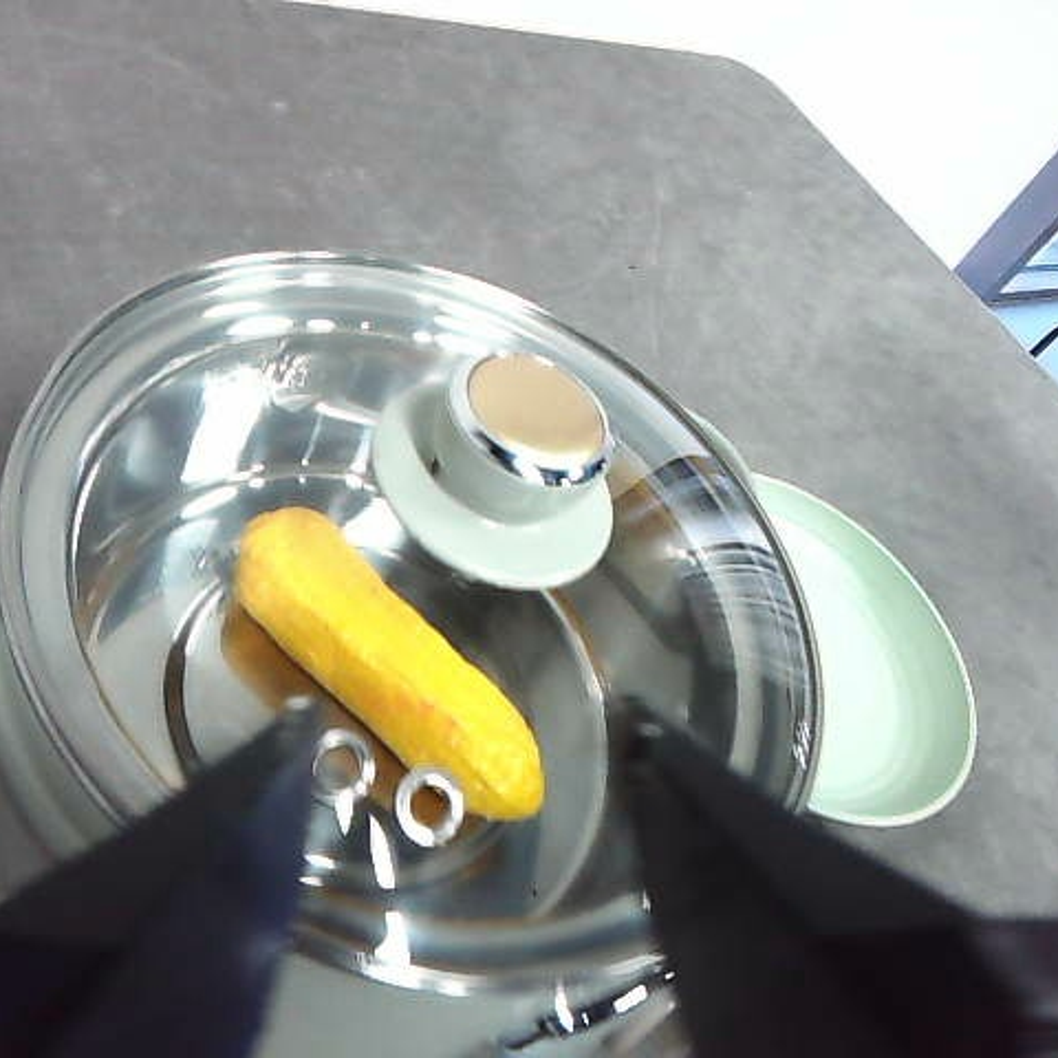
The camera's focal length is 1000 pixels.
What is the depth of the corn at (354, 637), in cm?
33.3
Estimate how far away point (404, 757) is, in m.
0.332
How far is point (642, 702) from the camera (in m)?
0.375
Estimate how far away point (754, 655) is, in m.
0.328
